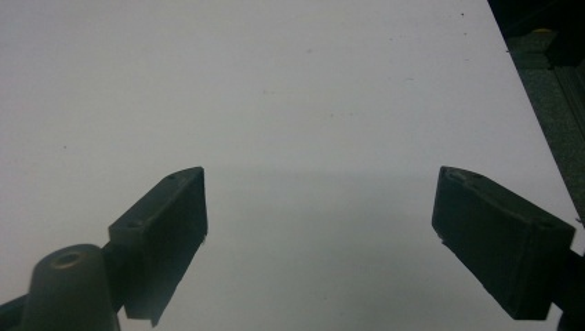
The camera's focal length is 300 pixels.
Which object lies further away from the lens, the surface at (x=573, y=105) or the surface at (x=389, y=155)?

the surface at (x=573, y=105)

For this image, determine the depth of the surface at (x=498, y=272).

73 mm

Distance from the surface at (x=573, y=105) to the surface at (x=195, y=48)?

1273 mm

